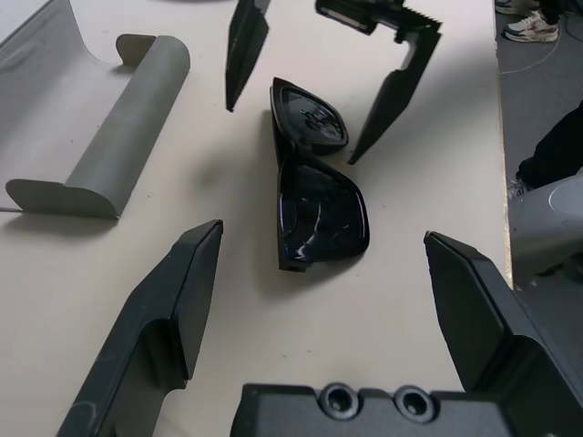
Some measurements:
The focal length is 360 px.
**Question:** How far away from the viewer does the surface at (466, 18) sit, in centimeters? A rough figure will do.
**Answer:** approx. 34 cm

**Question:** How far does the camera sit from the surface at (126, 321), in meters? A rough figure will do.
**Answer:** approx. 0.08 m

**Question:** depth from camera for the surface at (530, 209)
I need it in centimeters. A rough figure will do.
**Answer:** approx. 35 cm

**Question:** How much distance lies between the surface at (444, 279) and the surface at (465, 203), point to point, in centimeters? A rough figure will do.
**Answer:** approx. 13 cm

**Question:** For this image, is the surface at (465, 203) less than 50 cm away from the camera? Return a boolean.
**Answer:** true

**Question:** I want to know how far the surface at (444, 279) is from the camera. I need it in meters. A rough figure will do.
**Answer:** approx. 0.11 m

